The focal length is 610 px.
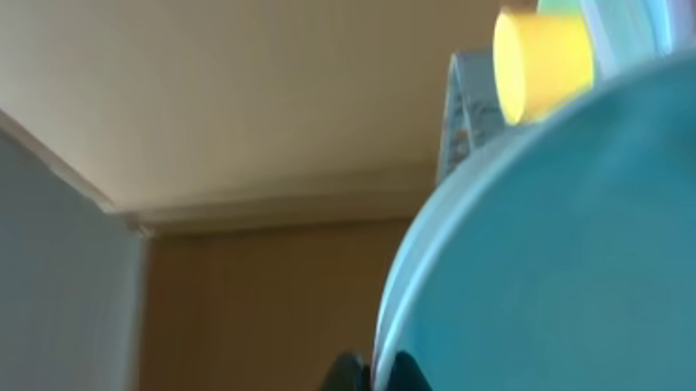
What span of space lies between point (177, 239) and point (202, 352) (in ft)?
0.583

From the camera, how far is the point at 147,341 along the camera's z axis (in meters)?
0.883

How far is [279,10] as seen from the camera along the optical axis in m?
0.688

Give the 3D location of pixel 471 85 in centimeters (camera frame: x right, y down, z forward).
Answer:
(11.8, -10.5, 57.1)

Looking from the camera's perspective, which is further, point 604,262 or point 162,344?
point 162,344

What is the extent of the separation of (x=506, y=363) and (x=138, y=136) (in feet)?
2.547

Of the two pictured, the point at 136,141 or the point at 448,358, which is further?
the point at 136,141

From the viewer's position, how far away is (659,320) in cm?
13.1

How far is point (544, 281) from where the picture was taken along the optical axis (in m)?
0.122

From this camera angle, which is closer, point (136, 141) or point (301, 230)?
point (136, 141)

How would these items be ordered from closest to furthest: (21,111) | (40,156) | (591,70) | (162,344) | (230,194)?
1. (591,70)
2. (21,111)
3. (40,156)
4. (162,344)
5. (230,194)

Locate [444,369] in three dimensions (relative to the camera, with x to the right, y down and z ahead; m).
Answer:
(0.019, 0.034, 0.121)

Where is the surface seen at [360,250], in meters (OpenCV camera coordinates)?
(0.021, 0.088, 0.988)

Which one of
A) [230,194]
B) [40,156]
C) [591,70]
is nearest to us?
[591,70]

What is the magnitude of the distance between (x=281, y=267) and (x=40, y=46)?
0.460 meters

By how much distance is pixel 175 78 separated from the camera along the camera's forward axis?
0.750m

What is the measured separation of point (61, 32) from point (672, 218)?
0.695m

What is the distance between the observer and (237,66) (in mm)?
749

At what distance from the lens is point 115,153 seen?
33.26 inches

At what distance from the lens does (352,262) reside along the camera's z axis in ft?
3.209

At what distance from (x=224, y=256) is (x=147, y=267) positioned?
0.370 feet

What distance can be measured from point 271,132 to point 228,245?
21.4 centimetres

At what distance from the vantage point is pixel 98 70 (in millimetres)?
723
